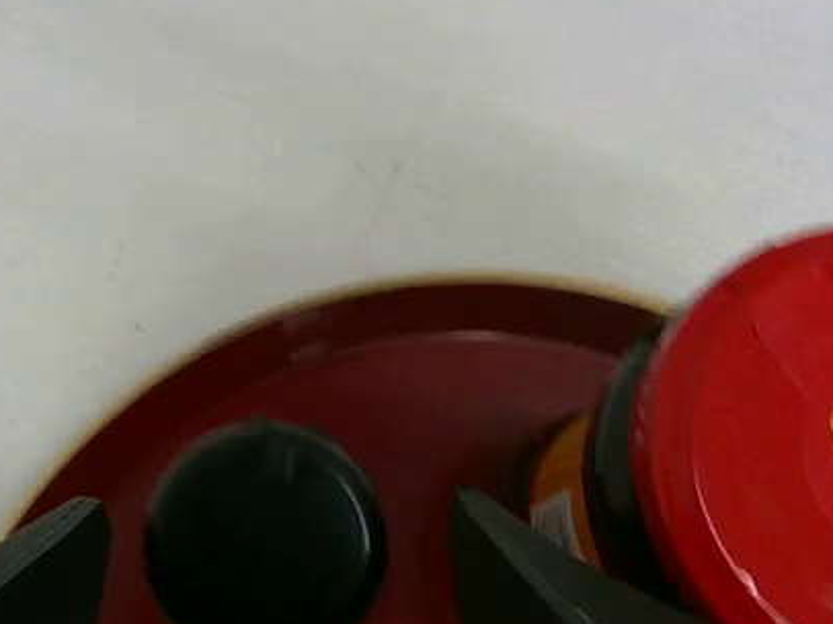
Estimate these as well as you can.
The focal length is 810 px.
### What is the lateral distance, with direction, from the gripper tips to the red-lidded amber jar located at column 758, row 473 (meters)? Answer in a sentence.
Laterally, the red-lidded amber jar located at column 758, row 473 lies away from the gripper tips by 0.063 m right.

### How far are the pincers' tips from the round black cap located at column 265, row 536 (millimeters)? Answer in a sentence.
From the end effector fingertips to the round black cap located at column 265, row 536 it is 23 mm.

